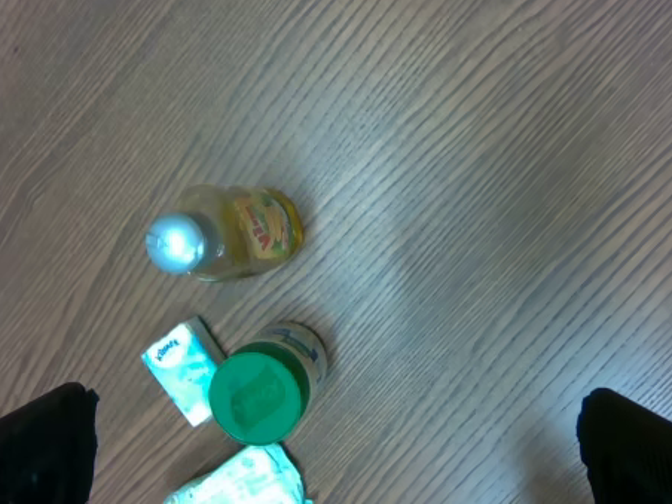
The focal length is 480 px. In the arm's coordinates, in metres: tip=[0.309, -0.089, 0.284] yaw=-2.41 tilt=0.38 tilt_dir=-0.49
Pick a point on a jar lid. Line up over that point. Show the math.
Jar lid: pixel (256, 402)
Where the gripper would land: (402, 251)
Offset right in the image ≈ -0.094 m
Offset up in the image ≈ -0.094 m
Image right, in the arm's axes = (cos(yaw), sin(yaw)) = (cos(-2.41), sin(-2.41)) = (-0.744, -0.668)
Image up, in the arm's axes = (-sin(yaw), cos(yaw)) = (0.668, -0.744)
Move = offset right * image right + offset up * image up = -0.094 * (-0.744, -0.668) + (-0.094) * (0.668, -0.744) = (0.007, 0.133) m
Target = tip + move = (0.309, -0.089) + (0.007, 0.133) = (0.316, 0.044) m
Distance to move = sqrt(0.007^2 + 0.133^2) = 0.133 m
Already lined up (within 0.02 m)? 0.133 >= 0.02, so no
